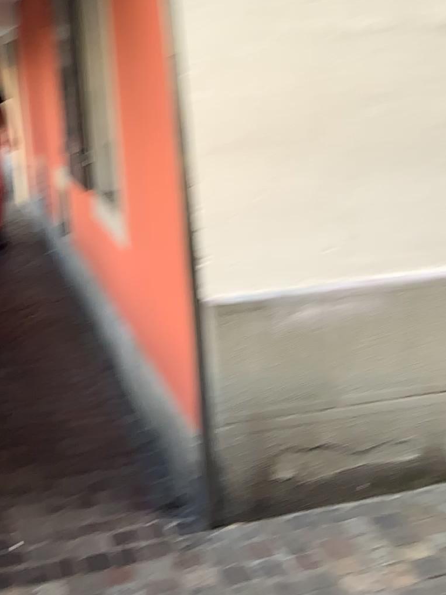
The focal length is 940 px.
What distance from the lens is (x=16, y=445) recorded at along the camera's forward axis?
371 cm

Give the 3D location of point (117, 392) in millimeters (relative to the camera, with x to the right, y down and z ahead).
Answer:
(-469, 416, 4228)

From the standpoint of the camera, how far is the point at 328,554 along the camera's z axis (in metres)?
2.79

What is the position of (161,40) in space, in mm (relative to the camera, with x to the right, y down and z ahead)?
(-185, -775, 2768)

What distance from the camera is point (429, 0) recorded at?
2870mm

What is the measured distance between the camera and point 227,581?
2697 millimetres

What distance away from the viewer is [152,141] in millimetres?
2998

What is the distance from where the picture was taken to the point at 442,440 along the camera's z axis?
10.4 ft

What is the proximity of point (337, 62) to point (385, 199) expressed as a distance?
458mm

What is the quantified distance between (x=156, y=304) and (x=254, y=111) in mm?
833

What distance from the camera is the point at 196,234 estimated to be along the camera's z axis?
282cm

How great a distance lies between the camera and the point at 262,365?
294cm

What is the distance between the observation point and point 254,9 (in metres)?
2.74

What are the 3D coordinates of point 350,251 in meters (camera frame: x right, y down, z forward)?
(0.40, -0.15, 2.96)
